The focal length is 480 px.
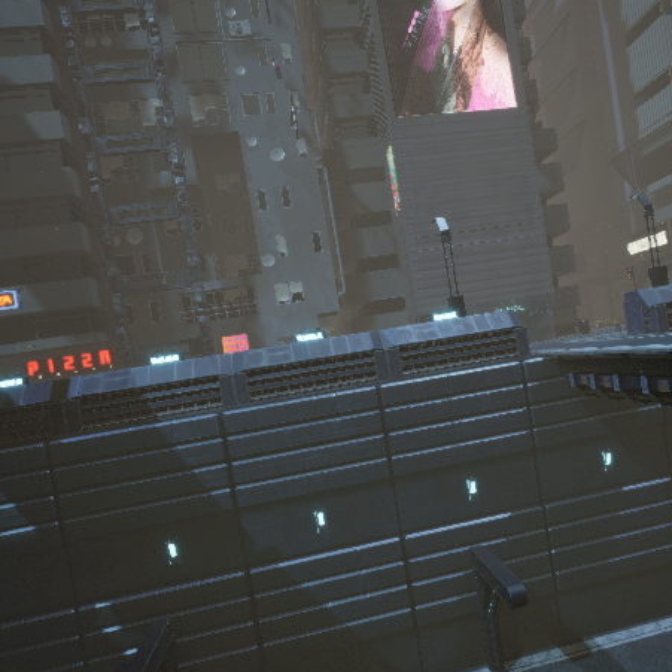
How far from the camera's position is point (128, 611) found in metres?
17.2

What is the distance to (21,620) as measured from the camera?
16979 millimetres

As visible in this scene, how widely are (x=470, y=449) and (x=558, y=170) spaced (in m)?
25.4

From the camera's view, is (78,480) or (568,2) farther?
(568,2)

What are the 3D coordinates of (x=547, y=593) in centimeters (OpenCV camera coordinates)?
(869, 1057, 1834)

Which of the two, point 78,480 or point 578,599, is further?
point 578,599

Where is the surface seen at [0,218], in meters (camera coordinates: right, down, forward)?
(-17.78, -6.17, 27.30)

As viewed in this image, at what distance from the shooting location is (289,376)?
18739mm

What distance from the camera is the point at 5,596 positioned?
56.1 ft

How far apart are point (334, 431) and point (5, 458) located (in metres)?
11.4

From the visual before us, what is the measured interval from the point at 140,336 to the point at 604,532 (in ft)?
88.3

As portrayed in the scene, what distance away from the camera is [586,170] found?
5444 centimetres

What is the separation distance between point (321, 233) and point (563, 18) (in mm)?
47162

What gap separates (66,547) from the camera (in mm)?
17416

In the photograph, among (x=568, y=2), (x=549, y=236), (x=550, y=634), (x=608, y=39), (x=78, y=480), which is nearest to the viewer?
(x=78, y=480)

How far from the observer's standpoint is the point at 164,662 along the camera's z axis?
1589cm

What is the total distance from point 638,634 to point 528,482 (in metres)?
7.82

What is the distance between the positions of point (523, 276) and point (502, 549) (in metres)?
18.4

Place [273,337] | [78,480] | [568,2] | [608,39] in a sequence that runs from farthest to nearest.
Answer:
1. [568,2]
2. [608,39]
3. [273,337]
4. [78,480]

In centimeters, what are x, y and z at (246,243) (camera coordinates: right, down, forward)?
(-629, -653, 3536)

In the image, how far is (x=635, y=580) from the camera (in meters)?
18.9

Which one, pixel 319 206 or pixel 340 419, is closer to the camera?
pixel 340 419

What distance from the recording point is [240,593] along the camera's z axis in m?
17.5
